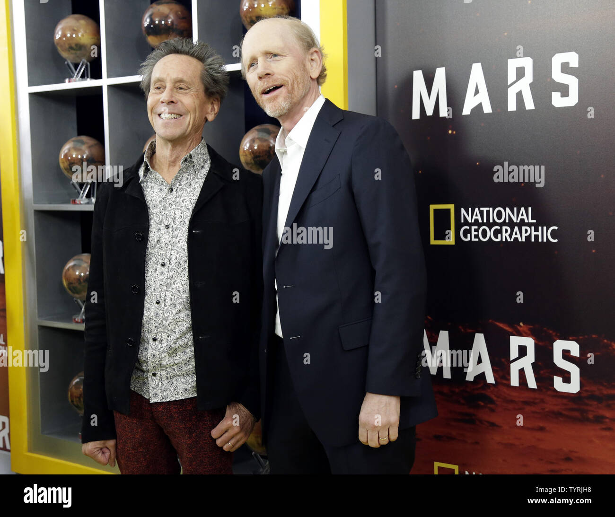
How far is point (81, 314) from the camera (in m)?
2.846
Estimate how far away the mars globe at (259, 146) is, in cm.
227.0
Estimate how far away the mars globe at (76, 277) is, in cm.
272.3
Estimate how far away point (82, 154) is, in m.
2.727
